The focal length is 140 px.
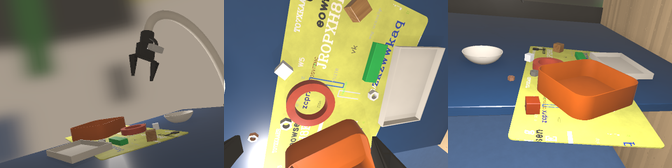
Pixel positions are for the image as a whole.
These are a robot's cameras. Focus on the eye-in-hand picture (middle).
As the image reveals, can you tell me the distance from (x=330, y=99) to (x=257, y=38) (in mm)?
194

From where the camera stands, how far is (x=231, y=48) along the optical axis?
0.268 meters

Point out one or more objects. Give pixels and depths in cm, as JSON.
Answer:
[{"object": "block", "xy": [358, 8], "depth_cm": 27.5}, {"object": "cube", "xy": [284, 70], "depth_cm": 28.3}, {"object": "nut", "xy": [286, 126], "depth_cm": 35.3}]

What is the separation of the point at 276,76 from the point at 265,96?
5.3 centimetres

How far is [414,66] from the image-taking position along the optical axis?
0.411m

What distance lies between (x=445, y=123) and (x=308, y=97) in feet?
1.890

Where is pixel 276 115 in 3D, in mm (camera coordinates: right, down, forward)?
(-142, 75, 341)

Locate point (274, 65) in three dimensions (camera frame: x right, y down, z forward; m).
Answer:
(-0.128, -0.038, 0.302)

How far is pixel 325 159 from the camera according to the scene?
44.4 cm

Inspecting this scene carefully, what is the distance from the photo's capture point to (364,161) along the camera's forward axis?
497 mm

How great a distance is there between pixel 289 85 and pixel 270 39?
3.94 inches

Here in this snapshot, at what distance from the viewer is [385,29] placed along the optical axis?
345 millimetres

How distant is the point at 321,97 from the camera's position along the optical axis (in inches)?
14.22

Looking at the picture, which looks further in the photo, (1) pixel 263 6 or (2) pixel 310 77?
(2) pixel 310 77

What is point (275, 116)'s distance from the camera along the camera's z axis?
0.341 metres

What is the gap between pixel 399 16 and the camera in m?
0.343

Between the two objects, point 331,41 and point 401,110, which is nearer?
point 331,41
